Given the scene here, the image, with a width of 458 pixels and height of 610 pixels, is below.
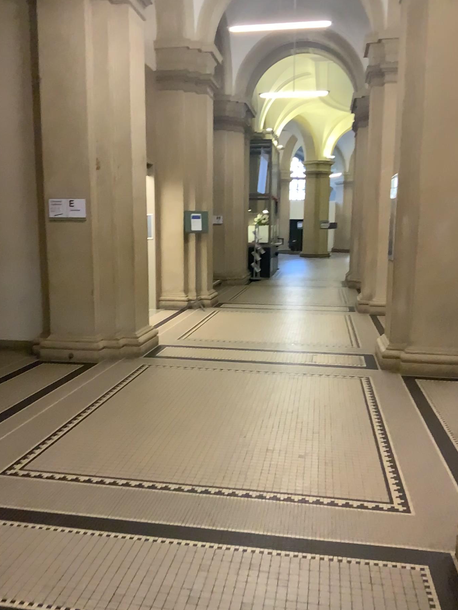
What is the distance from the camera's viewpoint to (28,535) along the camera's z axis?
2.65 metres

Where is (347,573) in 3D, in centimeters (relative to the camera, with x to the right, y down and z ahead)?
(52, 118, 237)

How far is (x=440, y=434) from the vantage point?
393cm

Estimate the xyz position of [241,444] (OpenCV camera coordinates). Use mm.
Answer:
(84, 968, 3735)

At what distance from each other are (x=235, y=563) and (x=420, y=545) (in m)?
0.89

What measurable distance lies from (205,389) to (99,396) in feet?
3.12

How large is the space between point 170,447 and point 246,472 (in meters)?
0.62

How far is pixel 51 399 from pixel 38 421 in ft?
1.69

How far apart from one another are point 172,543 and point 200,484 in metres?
0.59

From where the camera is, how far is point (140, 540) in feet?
8.50

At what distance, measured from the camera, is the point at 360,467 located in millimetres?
3396

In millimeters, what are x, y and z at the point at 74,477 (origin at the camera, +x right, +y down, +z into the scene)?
(-918, 1025, 3201)

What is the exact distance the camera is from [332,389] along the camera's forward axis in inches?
194

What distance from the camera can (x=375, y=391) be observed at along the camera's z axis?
485 cm

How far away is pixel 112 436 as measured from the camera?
3825 millimetres

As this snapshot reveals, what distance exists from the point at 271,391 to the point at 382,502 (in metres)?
1.99

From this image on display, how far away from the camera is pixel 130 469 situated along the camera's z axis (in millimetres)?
3322

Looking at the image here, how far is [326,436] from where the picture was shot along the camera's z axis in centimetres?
387
